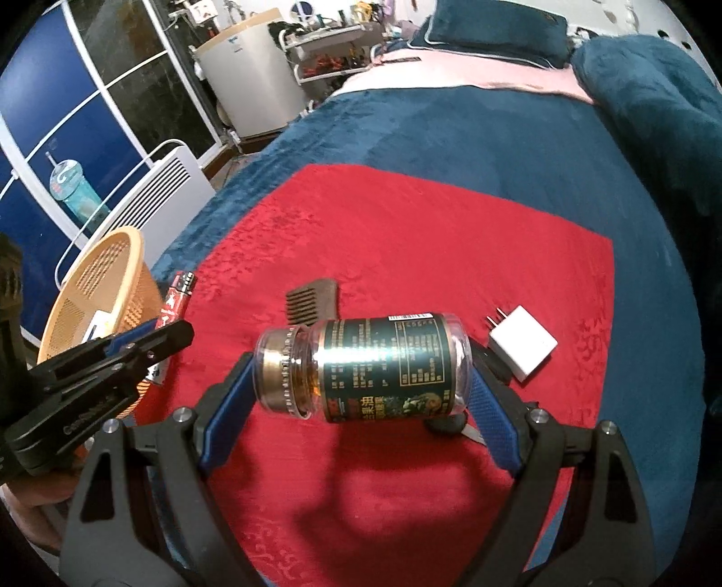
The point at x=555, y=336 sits 7.5 inches from the camera.
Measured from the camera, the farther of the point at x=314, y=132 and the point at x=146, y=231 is the point at x=146, y=231.
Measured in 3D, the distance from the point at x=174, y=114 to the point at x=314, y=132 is 64.2 inches.
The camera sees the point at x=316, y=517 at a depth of 6.0 inches.
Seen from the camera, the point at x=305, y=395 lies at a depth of 4.0 inches.
